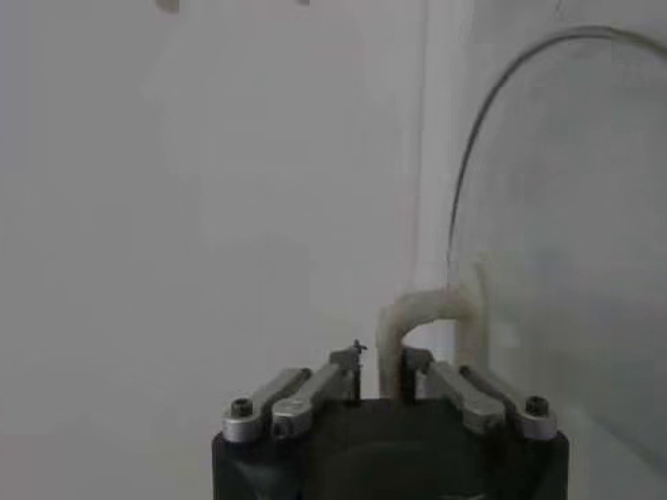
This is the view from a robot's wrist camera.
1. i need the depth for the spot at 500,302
28.5 centimeters
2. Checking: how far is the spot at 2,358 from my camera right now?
51.4 centimeters
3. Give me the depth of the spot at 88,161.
49.4 centimeters
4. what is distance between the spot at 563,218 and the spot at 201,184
39.3 centimeters
